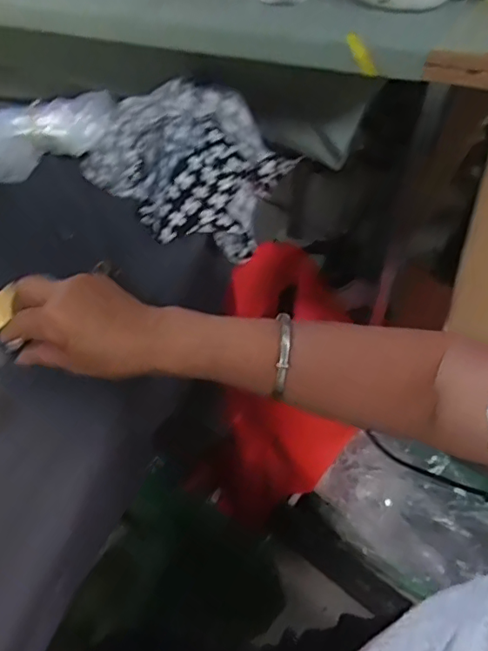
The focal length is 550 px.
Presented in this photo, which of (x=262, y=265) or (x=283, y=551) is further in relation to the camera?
(x=262, y=265)

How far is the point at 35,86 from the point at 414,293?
2.392 feet

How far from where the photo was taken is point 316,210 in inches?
40.07

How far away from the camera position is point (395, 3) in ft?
1.671

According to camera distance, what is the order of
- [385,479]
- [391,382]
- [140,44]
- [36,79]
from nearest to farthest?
1. [391,382]
2. [140,44]
3. [36,79]
4. [385,479]

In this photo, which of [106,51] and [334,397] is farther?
[106,51]

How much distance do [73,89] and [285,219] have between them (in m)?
0.479

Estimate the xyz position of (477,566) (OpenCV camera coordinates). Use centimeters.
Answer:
(28.5, 29.1, 72.9)

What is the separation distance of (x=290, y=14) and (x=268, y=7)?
24 millimetres

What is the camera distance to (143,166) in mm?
600

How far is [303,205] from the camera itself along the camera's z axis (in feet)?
3.336

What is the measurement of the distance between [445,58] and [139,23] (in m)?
0.306

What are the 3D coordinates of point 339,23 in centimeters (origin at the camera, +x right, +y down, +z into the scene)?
(9.9, -31.4, 55.1)

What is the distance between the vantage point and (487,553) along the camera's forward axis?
0.731 metres

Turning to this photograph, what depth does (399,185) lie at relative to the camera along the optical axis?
3.857 ft

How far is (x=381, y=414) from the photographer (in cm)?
40.2

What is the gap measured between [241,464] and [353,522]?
7.31 inches

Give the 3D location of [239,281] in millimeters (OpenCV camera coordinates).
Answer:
(-9, -77, 935)

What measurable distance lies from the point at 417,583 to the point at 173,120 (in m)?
0.612

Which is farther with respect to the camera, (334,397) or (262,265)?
(262,265)

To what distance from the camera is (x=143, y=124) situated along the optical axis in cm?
58.0

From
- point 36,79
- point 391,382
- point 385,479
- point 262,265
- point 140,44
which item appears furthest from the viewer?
point 262,265

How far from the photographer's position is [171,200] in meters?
0.537
